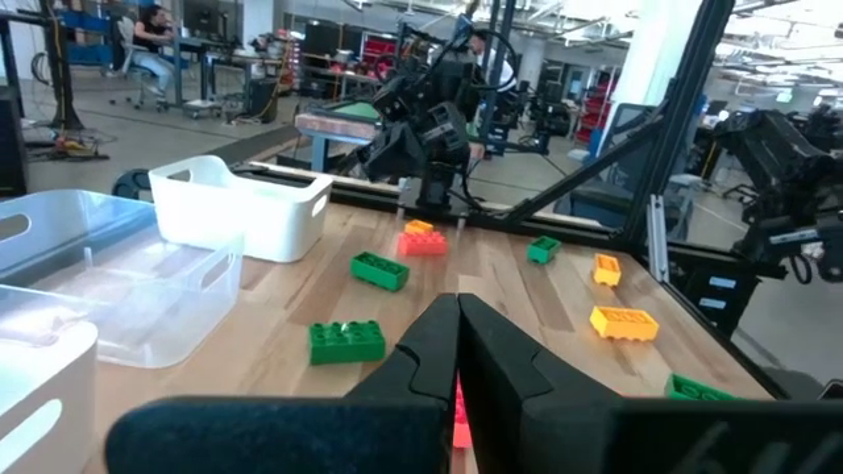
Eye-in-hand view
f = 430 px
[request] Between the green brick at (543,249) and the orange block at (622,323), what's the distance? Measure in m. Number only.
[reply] 0.198
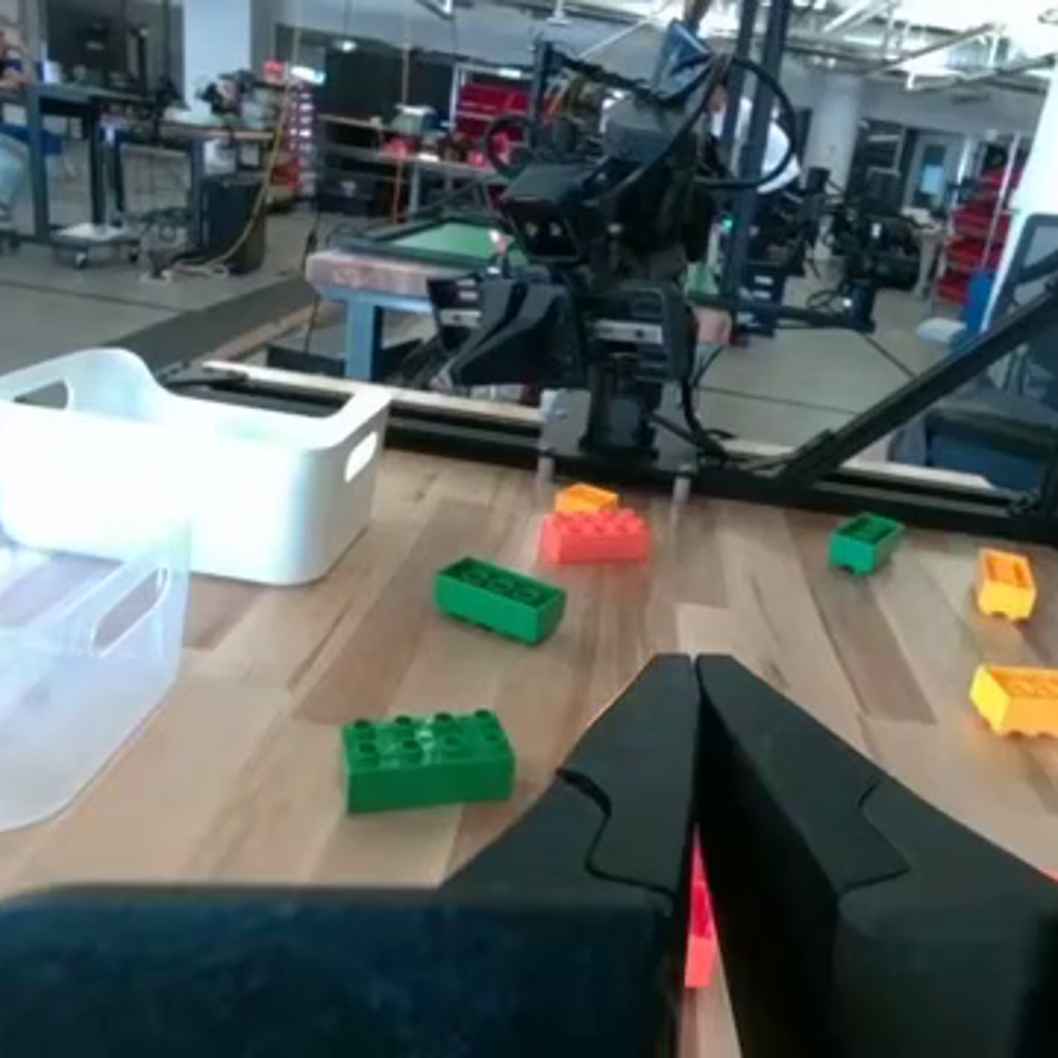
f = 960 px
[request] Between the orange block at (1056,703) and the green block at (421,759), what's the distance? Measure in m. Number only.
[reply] 0.312
